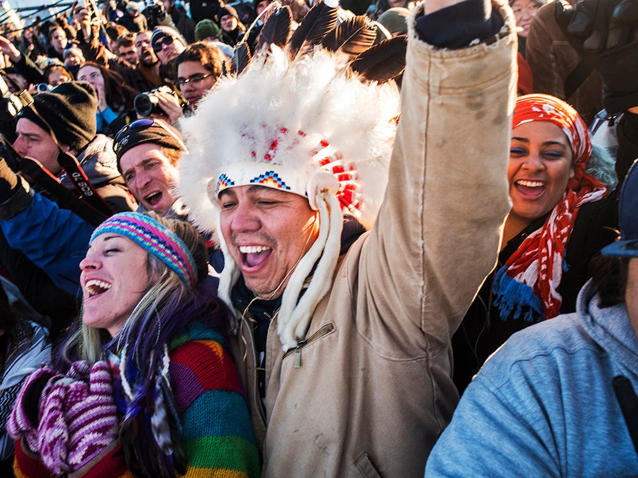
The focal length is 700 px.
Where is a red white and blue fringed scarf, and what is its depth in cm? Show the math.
Location: (551, 239)
Opposite edges: (527, 319), (569, 106)
Apparent size = sqrt((569 - 527)^2 + (319 - 106)^2) = 217 px
True size ≈ 43.8 cm
Distance = focal length * true size / apparent size = 700 * 43.8 / 217 = 141.3 cm
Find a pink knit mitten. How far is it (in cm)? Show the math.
Location: (90, 416)
Opposite edges: (81, 467), (101, 361)
Apparent size = sqrt((101 - 81)^2 + (467 - 361)^2) = 108 px
True size ≈ 18.5 cm
Distance = focal length * true size / apparent size = 700 * 18.5 / 108 = 119.9 cm
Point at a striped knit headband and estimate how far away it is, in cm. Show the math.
Location: (152, 241)
Opposite edges: (110, 216), (195, 267)
Apparent size = sqrt((195 - 110)^2 + (267 - 216)^2) = 99 px
True size ≈ 20.2 cm
Distance = focal length * true size / apparent size = 700 * 20.2 / 99 = 142.8 cm
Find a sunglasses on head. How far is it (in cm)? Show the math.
Location: (140, 127)
Opposite edges: (114, 136), (176, 133)
Apparent size = sqrt((176 - 114)^2 + (136 - 133)^2) = 62 px
True size ≈ 18.3 cm
Distance = focal length * true size / apparent size = 700 * 18.3 / 62 = 206.6 cm
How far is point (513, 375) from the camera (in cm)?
94.8
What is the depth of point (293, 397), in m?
1.141
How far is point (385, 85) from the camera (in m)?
1.377
